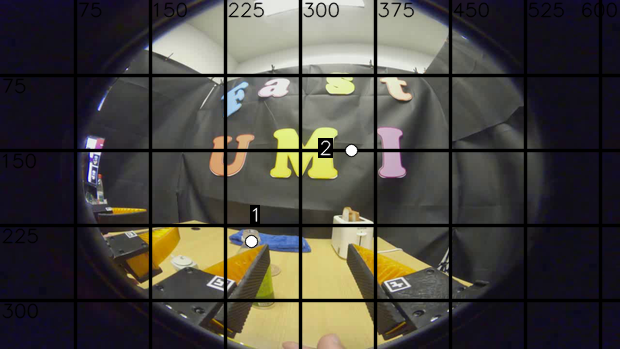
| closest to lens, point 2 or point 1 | Point 1. |
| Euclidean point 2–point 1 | 710 mm. |
